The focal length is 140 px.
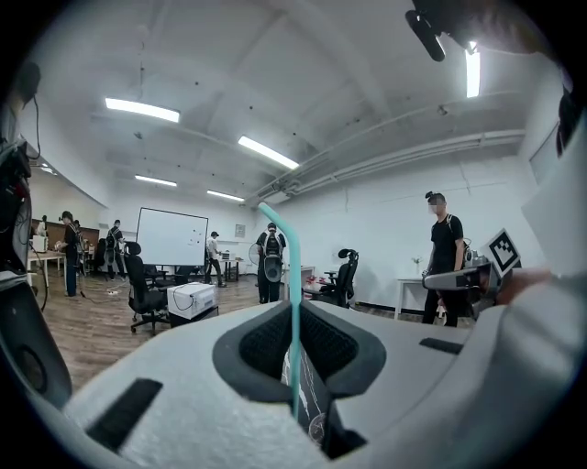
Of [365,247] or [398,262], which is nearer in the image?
[398,262]

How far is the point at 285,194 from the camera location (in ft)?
14.090

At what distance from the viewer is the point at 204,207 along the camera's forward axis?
4.557m

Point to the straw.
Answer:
(294, 292)

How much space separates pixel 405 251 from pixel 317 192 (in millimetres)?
2668

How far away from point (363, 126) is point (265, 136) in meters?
2.203

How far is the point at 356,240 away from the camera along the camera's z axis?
2.888 metres

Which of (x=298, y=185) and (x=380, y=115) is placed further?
(x=298, y=185)

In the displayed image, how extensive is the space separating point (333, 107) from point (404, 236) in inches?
111.27

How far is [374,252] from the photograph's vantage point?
100.98 inches

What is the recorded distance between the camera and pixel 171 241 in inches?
74.04

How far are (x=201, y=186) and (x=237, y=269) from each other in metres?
3.302

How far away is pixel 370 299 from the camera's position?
249.0cm

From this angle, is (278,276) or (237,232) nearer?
(278,276)

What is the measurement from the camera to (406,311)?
191.6cm

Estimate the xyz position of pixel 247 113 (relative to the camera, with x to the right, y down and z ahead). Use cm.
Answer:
(-88.9, -233.0, 210.8)

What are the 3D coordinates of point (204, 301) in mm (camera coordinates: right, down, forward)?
(-885, 697, 1168)

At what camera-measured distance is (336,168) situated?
130.29 inches
